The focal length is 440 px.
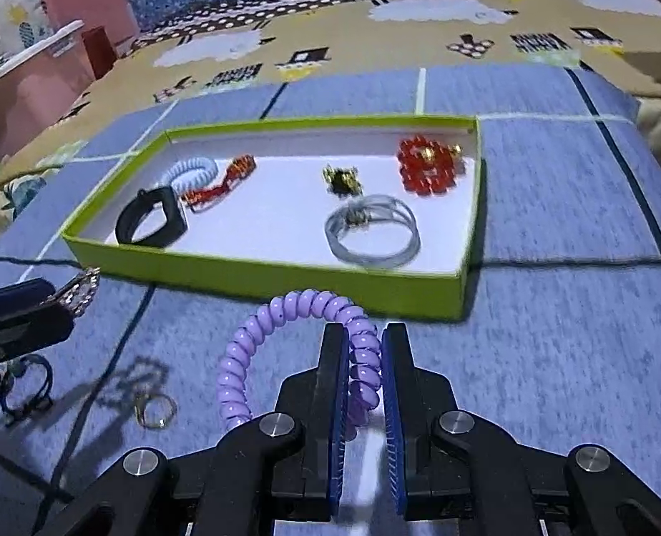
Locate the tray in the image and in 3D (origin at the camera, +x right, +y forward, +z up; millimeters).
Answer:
(290, 274), at (-20, 217, -3)

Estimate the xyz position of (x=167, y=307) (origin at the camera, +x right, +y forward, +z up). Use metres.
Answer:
(-0.099, 0.255, -0.025)

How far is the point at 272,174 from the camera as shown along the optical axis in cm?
33.5

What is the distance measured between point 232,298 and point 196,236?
0.072m

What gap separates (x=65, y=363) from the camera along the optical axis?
9.39 inches

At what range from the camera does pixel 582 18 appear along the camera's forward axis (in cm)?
70.0

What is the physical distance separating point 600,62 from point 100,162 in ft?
2.321

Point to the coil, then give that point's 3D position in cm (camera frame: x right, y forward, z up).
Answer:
(290,348), at (-2.0, 21.9, -4.0)

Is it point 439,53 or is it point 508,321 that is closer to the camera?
point 508,321

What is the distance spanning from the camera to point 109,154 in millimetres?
452

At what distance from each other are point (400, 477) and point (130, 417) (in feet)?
0.606

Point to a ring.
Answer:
(157, 407)

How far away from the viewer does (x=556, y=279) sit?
208 millimetres

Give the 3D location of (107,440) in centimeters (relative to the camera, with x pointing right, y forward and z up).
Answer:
(-11.5, 19.5, -9.1)

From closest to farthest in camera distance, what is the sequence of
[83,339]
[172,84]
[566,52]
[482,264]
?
1. [482,264]
2. [83,339]
3. [566,52]
4. [172,84]

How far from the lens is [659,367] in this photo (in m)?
0.157

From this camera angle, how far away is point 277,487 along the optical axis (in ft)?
0.216

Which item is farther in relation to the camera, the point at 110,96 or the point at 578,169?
the point at 110,96

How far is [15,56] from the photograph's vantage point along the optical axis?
83.3 cm

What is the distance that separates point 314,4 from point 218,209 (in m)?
1.017
